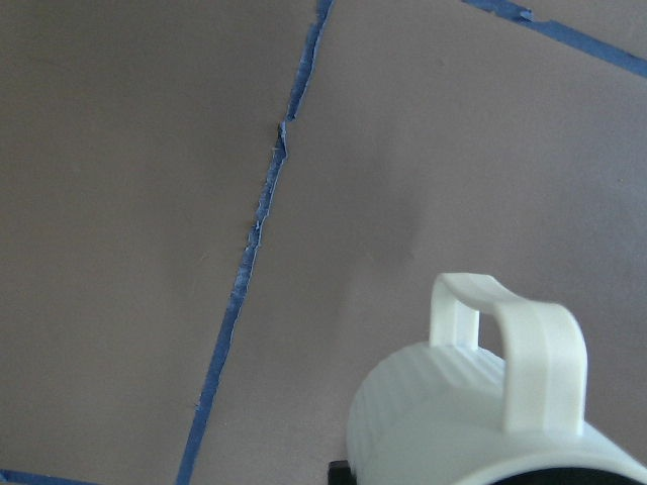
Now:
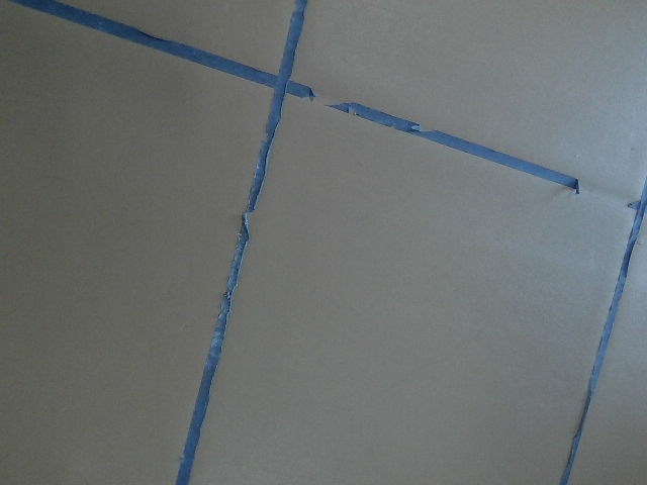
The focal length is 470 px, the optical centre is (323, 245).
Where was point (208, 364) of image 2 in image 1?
[231, 304]
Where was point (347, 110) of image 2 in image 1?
out of view
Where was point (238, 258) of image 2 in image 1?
[271, 179]
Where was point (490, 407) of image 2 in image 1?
hidden
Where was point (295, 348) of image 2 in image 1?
[336, 295]
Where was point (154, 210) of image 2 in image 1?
[168, 111]
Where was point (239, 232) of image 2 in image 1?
[274, 147]
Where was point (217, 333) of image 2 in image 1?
[243, 270]
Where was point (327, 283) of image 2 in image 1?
[382, 220]
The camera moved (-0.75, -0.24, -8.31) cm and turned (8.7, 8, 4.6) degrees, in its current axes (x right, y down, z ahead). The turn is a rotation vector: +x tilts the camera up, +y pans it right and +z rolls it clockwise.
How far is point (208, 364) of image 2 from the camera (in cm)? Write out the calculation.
Same point in image 1: (231, 304)
Lens distortion: small
With the camera's turn undone = (231, 304) rotated by (-8.7, -8, -4.6) degrees = (165, 393)
Parallax in x = 165 - 208 = -43 px
Pixels from centre = 165 - 323 = -158 px
Depth = (focal length * move right - pixels from centre * move ahead) / parallax = (470 * (-0.75) - (-158) * (-8.31)) / (-43) = (-352.5 - 1312.98) / (-43) = -1665.48 / (-43) = 38.7 cm
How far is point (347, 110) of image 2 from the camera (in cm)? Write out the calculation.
Same point in image 1: out of view, so can't triangulate
Depth by eye ≈ 38.7 cm
